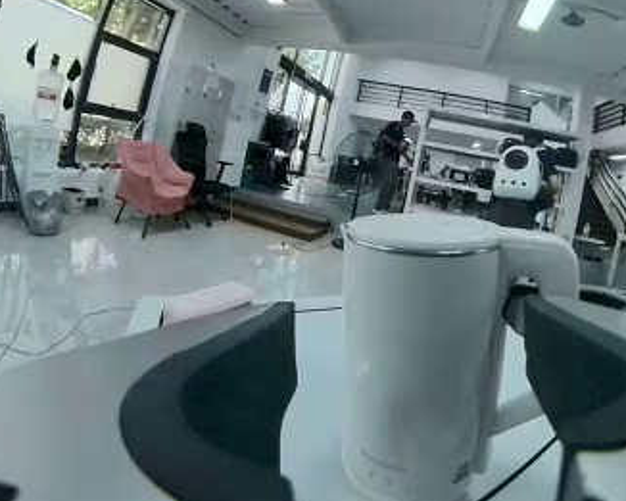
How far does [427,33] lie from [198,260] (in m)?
3.515

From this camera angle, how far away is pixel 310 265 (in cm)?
289.2

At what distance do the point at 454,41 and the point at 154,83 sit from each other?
3961 mm

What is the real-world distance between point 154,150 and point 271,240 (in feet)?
5.266

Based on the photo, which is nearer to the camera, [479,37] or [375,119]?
[479,37]

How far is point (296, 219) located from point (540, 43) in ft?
12.295

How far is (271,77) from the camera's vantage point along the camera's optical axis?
4632 mm

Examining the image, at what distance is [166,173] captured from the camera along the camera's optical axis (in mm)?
3064

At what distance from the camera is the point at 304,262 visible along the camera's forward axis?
2985mm

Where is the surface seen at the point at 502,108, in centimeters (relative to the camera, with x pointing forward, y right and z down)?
(358.5, 297.9, -222.8)

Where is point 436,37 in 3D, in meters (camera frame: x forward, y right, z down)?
(2.671, 1.379, -2.589)

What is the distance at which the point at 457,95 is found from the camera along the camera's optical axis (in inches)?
147.76

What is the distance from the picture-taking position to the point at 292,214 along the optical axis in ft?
12.772

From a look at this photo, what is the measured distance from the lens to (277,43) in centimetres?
372.6

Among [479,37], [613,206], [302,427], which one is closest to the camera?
[302,427]

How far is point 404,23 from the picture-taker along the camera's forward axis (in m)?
2.626

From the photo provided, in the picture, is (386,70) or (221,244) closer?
(221,244)

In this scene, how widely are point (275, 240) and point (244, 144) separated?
1.949 m

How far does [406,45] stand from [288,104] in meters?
2.403

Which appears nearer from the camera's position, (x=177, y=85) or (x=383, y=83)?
(x=177, y=85)

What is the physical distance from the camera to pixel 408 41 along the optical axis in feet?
9.705

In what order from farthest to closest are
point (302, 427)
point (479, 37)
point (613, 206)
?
point (613, 206) > point (479, 37) > point (302, 427)

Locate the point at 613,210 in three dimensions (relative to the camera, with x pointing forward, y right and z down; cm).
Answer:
(297.6, 462.5, -32.0)
